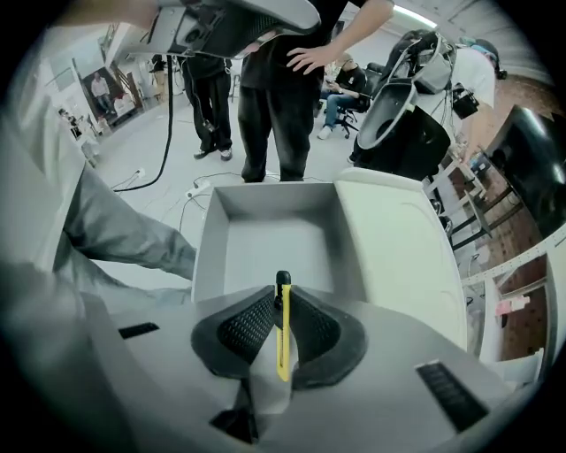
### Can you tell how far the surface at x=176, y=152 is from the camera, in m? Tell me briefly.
The surface at x=176, y=152 lies at roughly 1.217 metres from the camera.

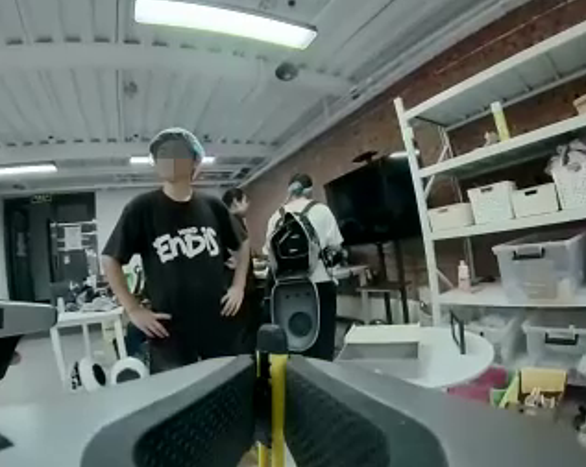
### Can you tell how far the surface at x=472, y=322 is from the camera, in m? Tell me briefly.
The surface at x=472, y=322 lies at roughly 1.806 metres from the camera.

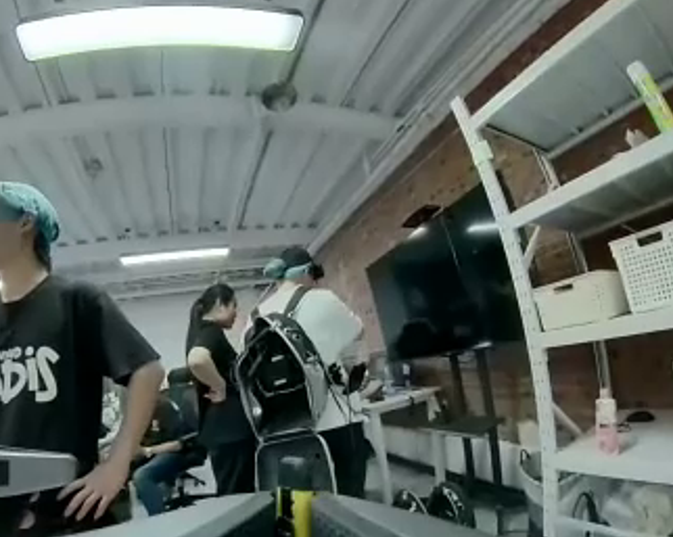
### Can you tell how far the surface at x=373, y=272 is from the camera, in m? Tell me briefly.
The surface at x=373, y=272 lies at roughly 2.275 metres from the camera.

